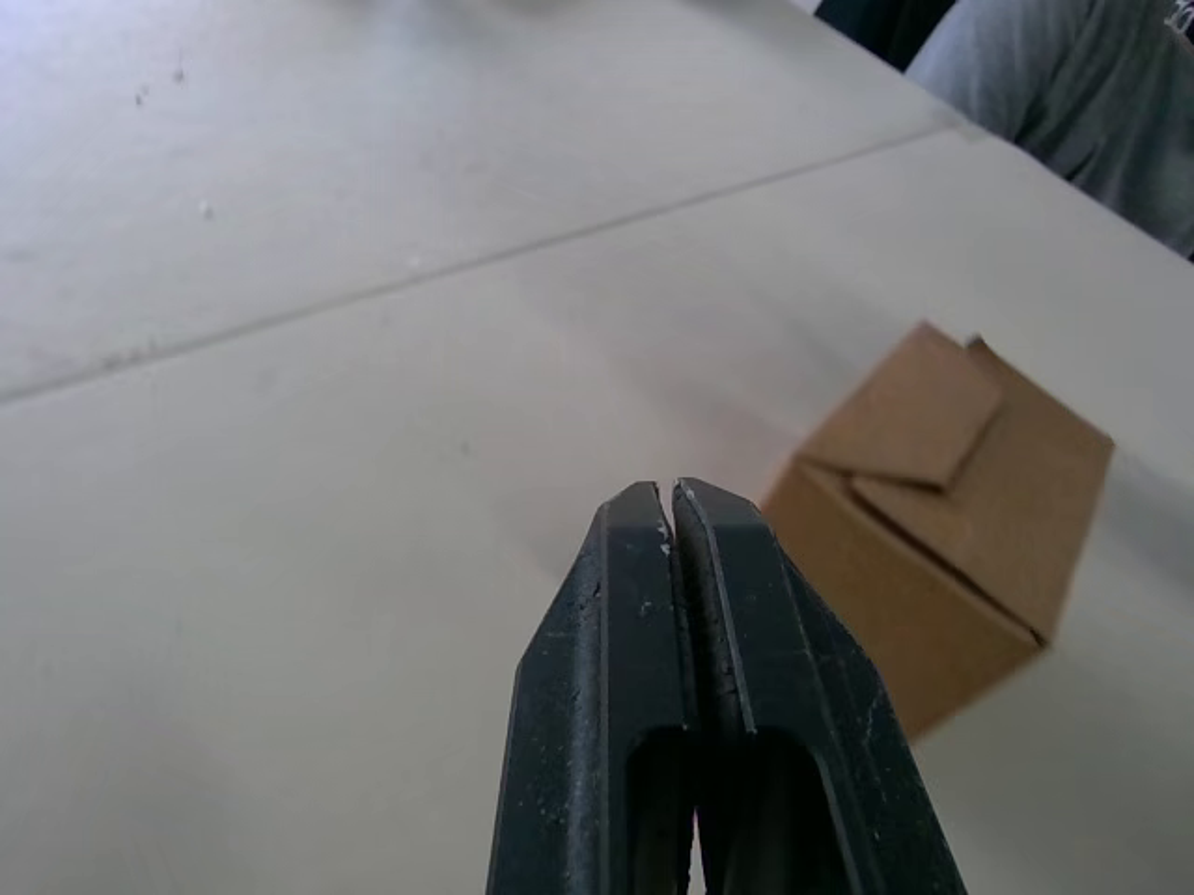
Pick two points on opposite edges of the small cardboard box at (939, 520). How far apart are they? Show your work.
Physical span ≈ 6.3 cm
Edge pixels: (830, 416), (1055, 630)
Apparent span = √((1055 − 830)² + (630 − 416)²) = 311 px
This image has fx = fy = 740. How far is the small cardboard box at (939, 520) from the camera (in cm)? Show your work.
Depth = focal length × physical span ÷ apparent span = 740 × 6.3 ÷ 311 = 15.0 cm
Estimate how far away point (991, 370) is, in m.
0.213
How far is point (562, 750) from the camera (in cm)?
5.9
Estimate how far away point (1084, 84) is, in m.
0.696
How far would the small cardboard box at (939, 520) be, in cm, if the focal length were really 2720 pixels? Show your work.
Depth = focal length × physical span ÷ apparent span = 2720 × 6.3 ÷ 311 = 55.1 cm
